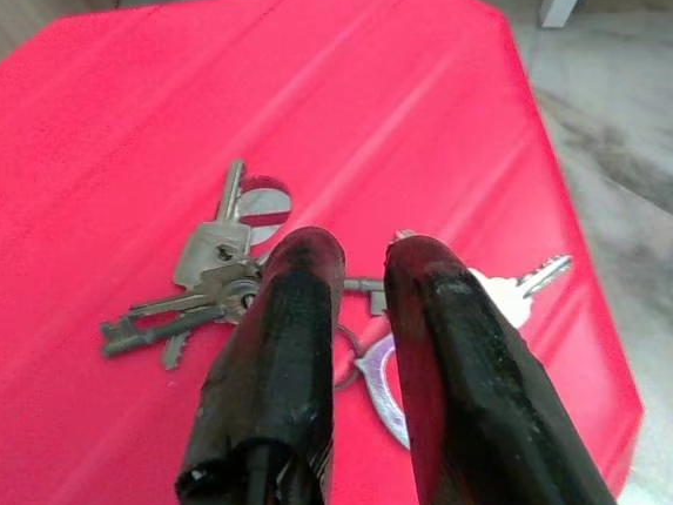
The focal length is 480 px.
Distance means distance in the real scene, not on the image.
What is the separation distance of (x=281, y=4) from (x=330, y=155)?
0.096 meters

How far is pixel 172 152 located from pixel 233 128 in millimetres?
27

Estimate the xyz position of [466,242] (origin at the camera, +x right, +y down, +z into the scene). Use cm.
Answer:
(4.7, -0.4, 17.1)

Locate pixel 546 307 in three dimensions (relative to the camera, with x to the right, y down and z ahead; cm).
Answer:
(7.1, 1.9, 16.0)

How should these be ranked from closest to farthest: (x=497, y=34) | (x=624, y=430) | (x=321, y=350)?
(x=321, y=350) < (x=624, y=430) < (x=497, y=34)

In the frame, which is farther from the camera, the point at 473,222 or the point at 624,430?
the point at 473,222

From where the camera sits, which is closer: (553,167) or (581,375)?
(581,375)

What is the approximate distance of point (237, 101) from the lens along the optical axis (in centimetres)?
20.3

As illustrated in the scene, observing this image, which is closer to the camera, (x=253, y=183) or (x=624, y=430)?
(x=624, y=430)

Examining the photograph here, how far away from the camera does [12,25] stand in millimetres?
596

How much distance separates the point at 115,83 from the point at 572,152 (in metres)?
0.674

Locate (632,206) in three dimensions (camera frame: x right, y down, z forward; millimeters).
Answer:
(411, -65, 650)

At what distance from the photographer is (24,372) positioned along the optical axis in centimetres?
15.7

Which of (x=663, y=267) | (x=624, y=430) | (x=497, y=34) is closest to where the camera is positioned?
(x=624, y=430)

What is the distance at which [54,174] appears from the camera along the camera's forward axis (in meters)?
0.191

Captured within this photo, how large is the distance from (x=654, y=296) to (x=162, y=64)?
2.072 ft

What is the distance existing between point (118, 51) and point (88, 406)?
6.39 inches

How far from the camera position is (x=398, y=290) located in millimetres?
83

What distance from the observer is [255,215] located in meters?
0.181

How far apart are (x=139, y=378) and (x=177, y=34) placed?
0.162 m

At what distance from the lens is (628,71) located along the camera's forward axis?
0.789 meters

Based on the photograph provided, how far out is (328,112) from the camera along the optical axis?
19.9 cm

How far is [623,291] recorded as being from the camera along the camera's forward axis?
0.598 m
